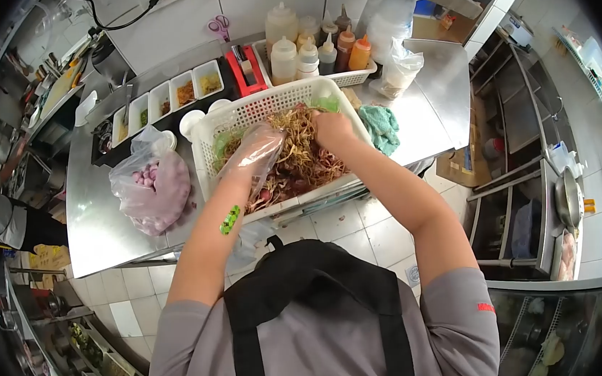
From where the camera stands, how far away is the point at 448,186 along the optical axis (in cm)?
132.8

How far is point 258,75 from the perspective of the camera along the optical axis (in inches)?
19.77

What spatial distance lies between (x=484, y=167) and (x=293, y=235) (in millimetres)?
1501

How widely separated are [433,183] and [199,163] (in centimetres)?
145.7

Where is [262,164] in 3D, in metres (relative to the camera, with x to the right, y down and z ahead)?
(-0.067, -0.041, 0.384)

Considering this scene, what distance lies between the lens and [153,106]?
1.610ft

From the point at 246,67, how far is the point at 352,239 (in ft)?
3.573

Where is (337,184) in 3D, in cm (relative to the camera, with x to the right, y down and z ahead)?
(7.2, -0.6, 42.7)

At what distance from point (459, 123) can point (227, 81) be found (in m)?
0.727

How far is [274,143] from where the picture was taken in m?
0.394

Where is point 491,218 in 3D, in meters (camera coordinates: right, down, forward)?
(1.152, 0.169, 0.954)

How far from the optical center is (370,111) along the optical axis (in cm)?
52.2

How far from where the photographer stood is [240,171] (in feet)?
1.160

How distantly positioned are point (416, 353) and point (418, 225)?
0.633 ft

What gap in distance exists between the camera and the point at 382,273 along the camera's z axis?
0.264 meters

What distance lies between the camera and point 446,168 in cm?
135.8

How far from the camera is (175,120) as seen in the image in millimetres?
496

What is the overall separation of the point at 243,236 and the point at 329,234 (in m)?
0.660
